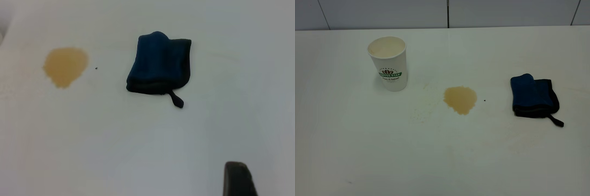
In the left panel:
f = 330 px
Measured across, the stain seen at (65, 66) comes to 8.0 cm.
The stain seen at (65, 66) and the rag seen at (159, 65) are 17.8 cm apart.
